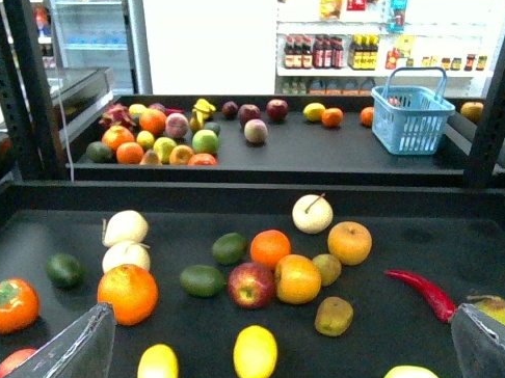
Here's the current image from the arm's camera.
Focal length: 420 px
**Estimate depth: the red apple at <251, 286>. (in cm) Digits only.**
68.2

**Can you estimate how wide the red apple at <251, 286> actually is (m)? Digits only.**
0.079

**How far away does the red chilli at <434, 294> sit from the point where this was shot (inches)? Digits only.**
28.1

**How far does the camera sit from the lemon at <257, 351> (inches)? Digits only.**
22.3

